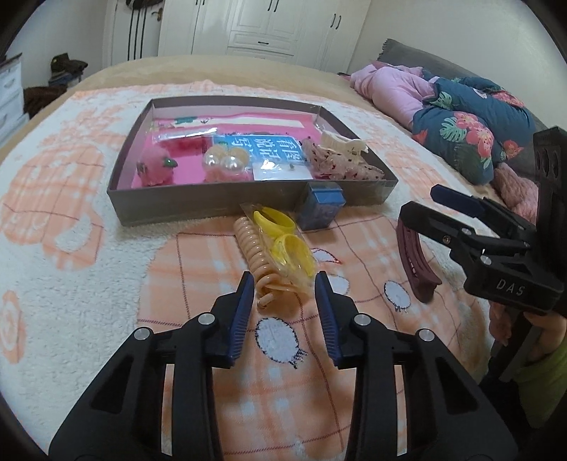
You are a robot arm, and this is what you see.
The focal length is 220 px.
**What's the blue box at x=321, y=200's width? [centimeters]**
3.5

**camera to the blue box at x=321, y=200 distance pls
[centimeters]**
17.4

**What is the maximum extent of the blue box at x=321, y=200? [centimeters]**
5.0

